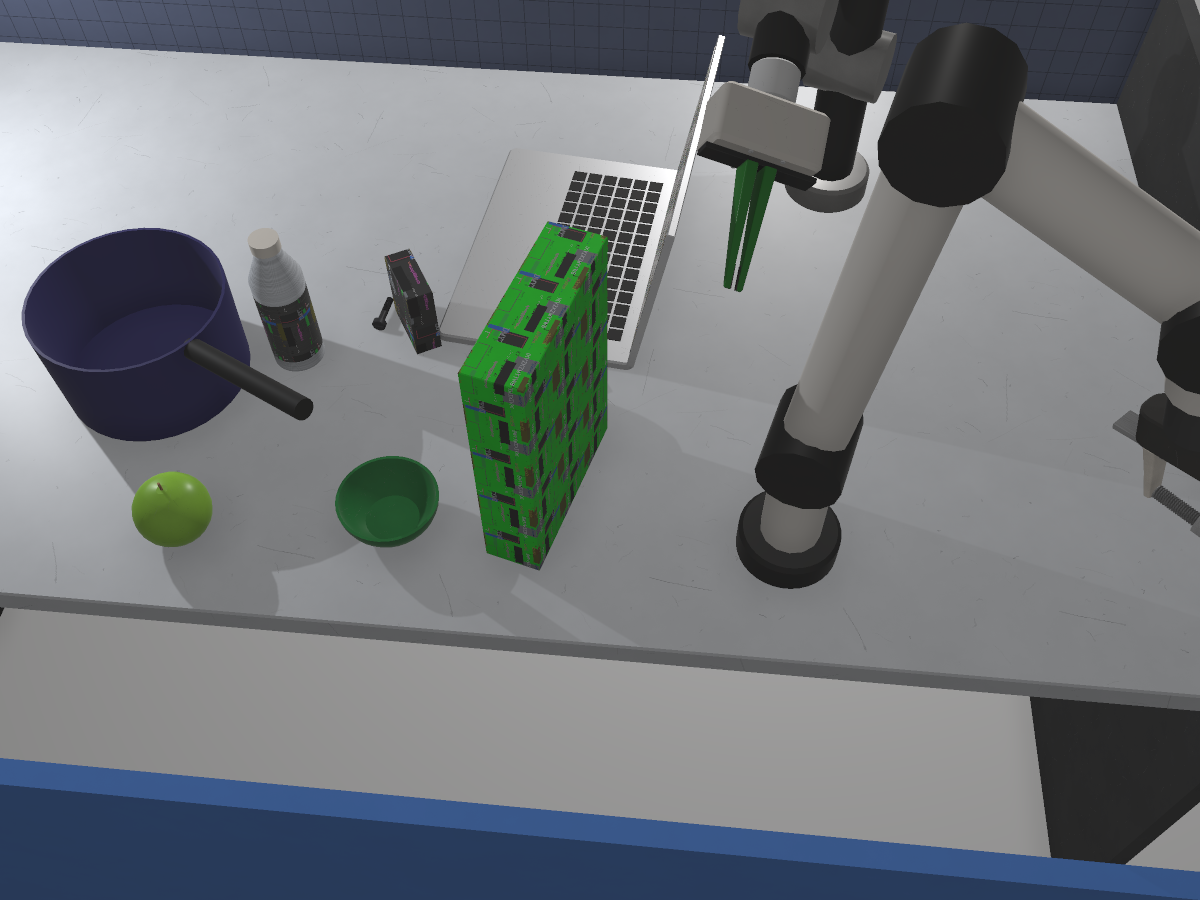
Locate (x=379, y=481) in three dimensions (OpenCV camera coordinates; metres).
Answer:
(-0.219, 0.031, 1.148)

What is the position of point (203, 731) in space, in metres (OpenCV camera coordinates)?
(-0.572, 0.406, 1.664)

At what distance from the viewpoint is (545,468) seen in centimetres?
101.5

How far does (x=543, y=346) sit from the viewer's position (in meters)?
0.914

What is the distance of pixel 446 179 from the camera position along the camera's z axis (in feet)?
4.718

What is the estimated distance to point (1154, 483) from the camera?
886 mm

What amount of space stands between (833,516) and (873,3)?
53.7 cm

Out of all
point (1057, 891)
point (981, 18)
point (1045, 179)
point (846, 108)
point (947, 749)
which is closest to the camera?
point (1045, 179)

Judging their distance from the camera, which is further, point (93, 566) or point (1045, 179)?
point (93, 566)

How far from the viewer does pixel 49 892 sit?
1.133m

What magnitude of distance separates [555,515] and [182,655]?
2.947ft

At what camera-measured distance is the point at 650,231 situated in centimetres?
136.4

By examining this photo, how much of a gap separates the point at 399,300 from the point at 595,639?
1.439ft

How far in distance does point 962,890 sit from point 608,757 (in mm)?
835

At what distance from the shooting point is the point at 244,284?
1332mm

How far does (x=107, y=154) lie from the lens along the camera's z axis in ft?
4.821

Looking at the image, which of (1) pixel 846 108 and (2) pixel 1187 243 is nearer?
(2) pixel 1187 243
